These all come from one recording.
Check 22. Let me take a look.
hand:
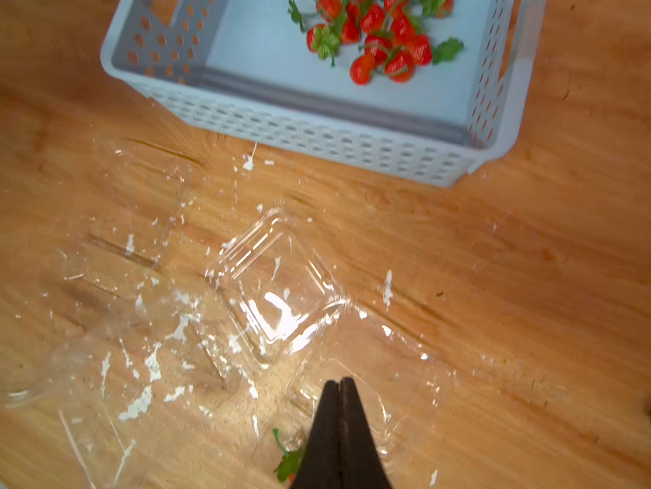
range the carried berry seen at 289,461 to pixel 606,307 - 0.281 meters
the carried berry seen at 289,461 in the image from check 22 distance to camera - 0.231 meters
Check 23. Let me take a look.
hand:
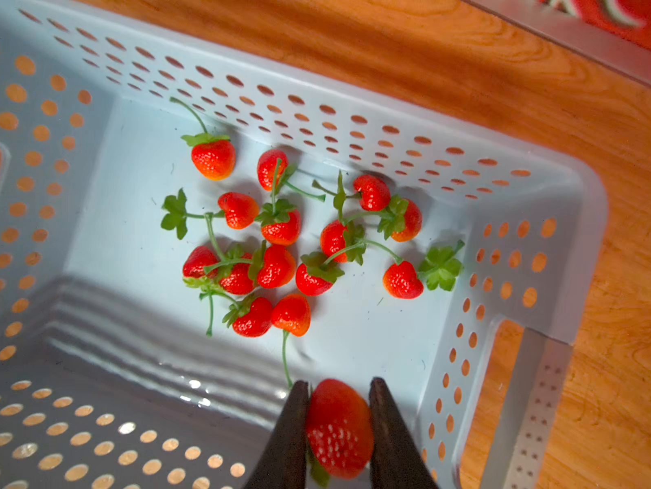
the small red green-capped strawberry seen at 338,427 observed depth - 0.073 meters
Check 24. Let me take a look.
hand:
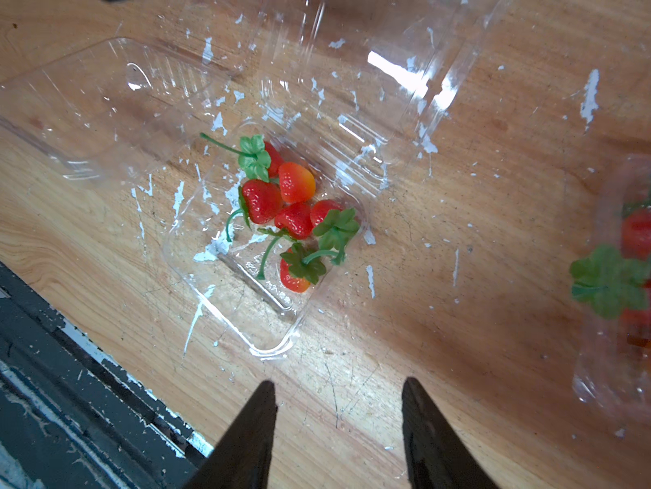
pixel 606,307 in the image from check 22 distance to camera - 0.205 meters
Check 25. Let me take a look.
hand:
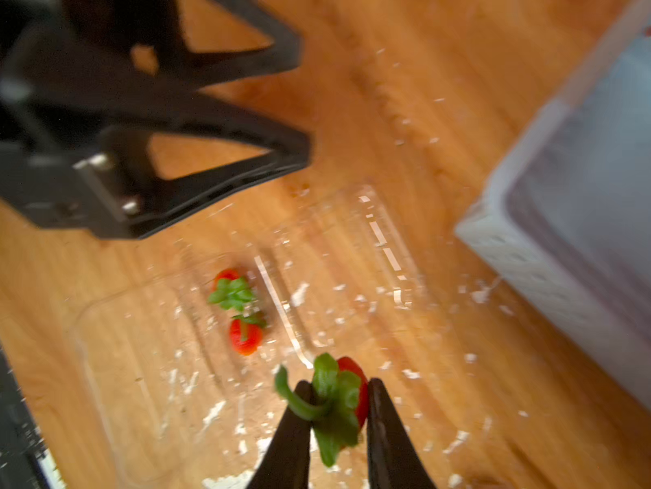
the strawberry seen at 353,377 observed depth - 0.083 meters
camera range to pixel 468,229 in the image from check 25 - 0.180 meters
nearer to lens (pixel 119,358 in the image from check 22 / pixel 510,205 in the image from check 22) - pixel 510,205 in the image from check 22
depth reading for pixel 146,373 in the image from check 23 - 0.206 meters
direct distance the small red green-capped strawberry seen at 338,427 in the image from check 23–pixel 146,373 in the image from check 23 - 0.192 meters
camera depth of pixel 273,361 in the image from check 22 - 0.244 meters
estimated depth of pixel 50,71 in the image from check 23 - 0.166 meters
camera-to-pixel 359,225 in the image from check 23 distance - 0.185 meters
